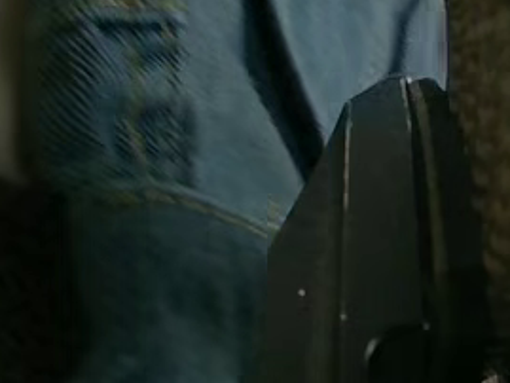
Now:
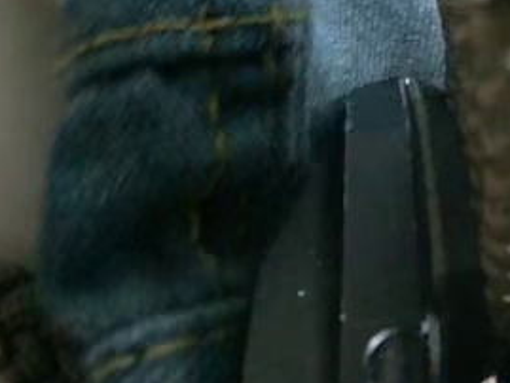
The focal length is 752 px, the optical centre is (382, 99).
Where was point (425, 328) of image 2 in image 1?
on the gripper
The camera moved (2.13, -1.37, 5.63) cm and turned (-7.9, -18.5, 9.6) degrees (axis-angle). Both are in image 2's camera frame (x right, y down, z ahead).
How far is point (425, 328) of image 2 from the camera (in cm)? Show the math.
Match in image 1: it moves with the camera, so can't triangulate
Depth by eye: about 5.8 cm
